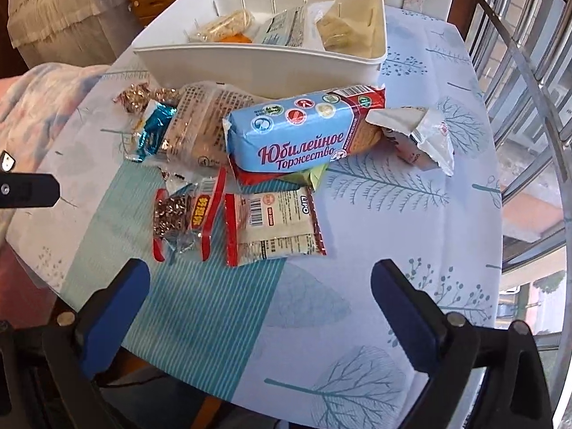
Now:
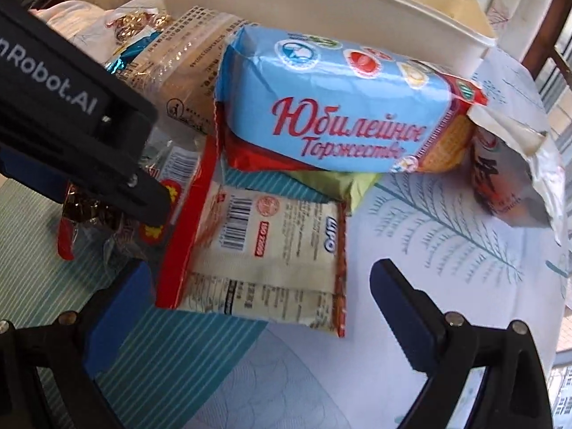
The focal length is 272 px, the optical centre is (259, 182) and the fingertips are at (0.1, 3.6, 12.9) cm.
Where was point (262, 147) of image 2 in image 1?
[258, 172]
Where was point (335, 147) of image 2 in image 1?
[294, 160]
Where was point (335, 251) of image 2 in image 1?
[309, 212]
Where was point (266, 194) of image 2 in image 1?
[266, 193]
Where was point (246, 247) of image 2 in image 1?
[264, 222]
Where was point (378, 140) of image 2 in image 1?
[316, 149]
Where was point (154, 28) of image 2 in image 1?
[158, 101]
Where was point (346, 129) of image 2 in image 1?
[297, 150]
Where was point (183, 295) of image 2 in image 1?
[239, 256]
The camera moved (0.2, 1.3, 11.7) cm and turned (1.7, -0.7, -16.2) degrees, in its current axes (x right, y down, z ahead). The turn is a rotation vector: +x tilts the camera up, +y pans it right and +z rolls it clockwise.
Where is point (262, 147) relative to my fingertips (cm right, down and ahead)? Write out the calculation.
In image 1: (258, 172)
Lens distortion: small
With the camera's turn undone = (258, 172) rotated by (-1.7, 0.7, 16.2) degrees = (263, 181)
Shift in y = 181 - 147 = 34 px
Pixels from centre = 181 - 182 = -1 px
Depth = (focal length * move down - pixels from centre * move ahead) / shift = (272 * 1.3 - (-1) * 11.7) / 34 = (353.6 - (-11.7)) / 34 = 365.3 / 34 = 10.7 cm
Right of the camera = (x - centre x) * depth / focal length = (262 - 259) * 10.7 / 272 = 0.1 cm
Down from the camera = (y - centre y) * depth / focal length = (147 - 182) * 10.7 / 272 = -1.4 cm
From the fingertips = (right, down, depth) - fingertips = (0.1, -1.4, 10.7) - (0.1, 3.6, 12.9) = (0.0, -5.0, -2.2) cm
Between the fingers? no
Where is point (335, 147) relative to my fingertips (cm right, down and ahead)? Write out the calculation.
In image 1: (294, 160)
Lens distortion: small
With the camera's turn undone = (294, 160) rotated by (-1.7, 0.7, 16.2) degrees = (301, 179)
Shift in x = 301 - 335 = -34 px
Pixels from centre = 301 - 259 = 42 px
Depth = (focal length * move right - pixels from centre * move ahead) / shift = (272 * 0.2 - 42 * 11.7) / (-34) = (54.4 - 491.4) / (-34) = -437 / (-34) = 12.9 cm
Right of the camera = (x - centre x) * depth / focal length = (335 - 259) * 12.9 / 272 = 3.6 cm
Down from the camera = (y - centre y) * depth / focal length = (147 - 182) * 12.9 / 272 = -1.7 cm
From the fingertips = (right, down, depth) - fingertips = (3.6, -1.7, 12.9) - (0.1, 3.6, 12.9) = (3.5, -5.3, 0.0) cm
Between the fingers? no
